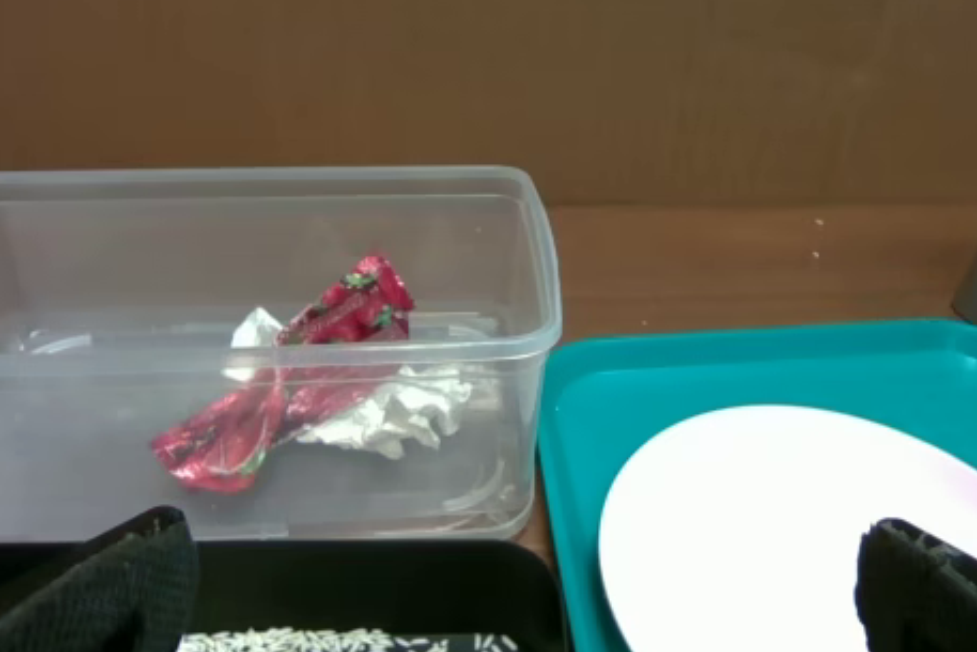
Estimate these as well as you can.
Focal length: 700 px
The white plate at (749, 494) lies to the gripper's right.
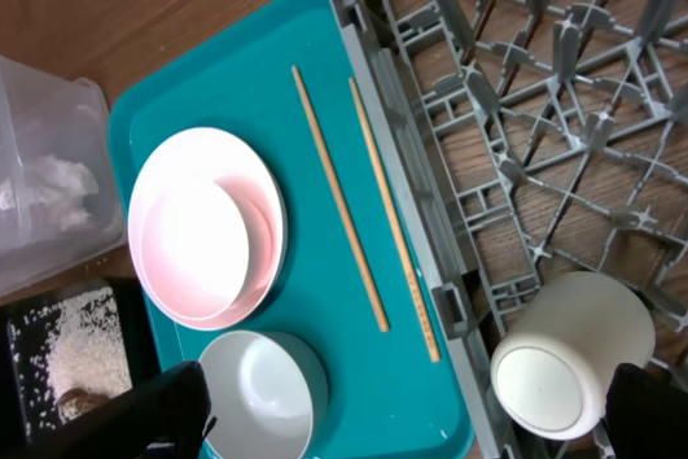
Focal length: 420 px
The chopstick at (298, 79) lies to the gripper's left.
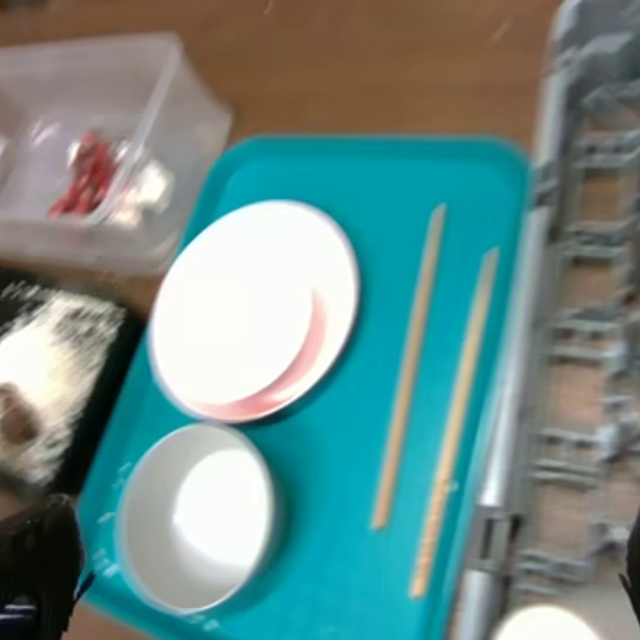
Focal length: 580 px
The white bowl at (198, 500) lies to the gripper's left.
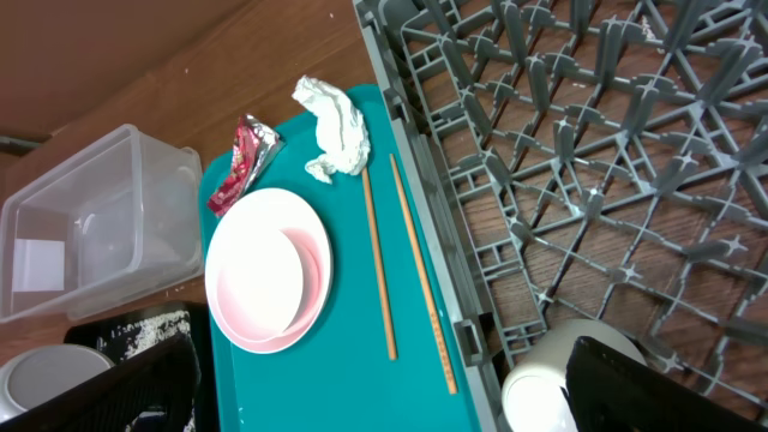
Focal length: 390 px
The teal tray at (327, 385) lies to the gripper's left.
